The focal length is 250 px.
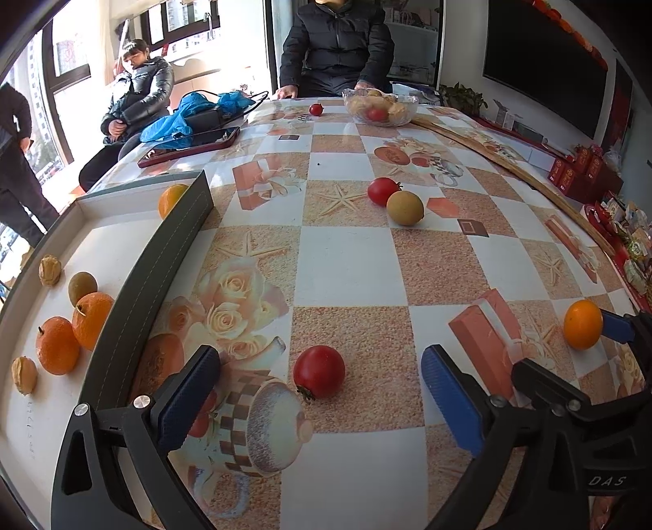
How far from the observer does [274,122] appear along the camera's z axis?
341 millimetres

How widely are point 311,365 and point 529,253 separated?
0.201 meters

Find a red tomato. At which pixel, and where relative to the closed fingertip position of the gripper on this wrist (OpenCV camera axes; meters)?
(319,371), offset (0.000, 0.002, -0.037)

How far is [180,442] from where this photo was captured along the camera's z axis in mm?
61

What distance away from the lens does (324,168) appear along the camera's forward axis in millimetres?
229

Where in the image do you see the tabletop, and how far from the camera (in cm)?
[351, 269], 14.9 cm

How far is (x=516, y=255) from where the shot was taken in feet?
0.513

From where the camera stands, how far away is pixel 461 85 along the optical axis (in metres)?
1.342

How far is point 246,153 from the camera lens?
0.263 m

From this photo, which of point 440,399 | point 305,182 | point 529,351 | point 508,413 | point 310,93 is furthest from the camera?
point 310,93

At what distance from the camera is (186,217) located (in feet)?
0.503

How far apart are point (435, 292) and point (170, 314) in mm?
157

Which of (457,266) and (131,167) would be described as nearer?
(457,266)

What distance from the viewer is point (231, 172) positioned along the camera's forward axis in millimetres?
232

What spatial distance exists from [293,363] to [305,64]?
4.410 feet

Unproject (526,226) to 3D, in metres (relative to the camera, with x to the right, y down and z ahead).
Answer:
(0.202, -0.051, 0.180)

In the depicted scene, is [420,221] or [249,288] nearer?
[249,288]

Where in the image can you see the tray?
(122, 285)

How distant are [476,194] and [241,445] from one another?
27.6cm

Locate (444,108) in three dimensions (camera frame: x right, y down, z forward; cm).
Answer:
(31.5, -43.2, 47.1)
